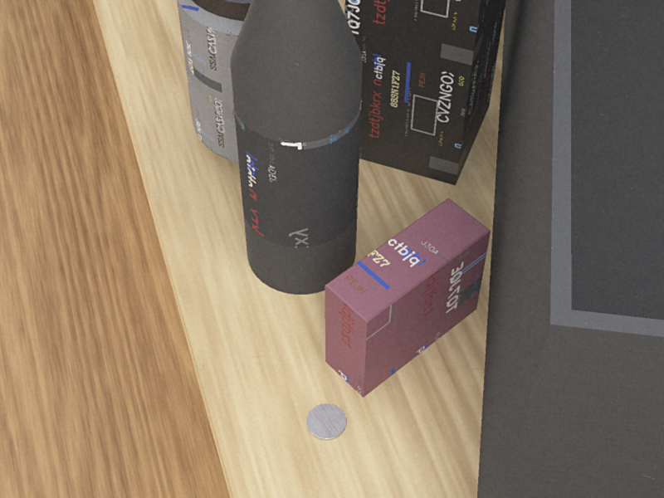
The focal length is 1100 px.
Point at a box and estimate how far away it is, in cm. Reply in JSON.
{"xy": [404, 295], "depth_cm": 50.7}
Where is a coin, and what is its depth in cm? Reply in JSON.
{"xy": [326, 422], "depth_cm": 53.6}
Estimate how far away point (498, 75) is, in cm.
69.8
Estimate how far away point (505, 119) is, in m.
0.60
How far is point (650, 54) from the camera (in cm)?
70.7
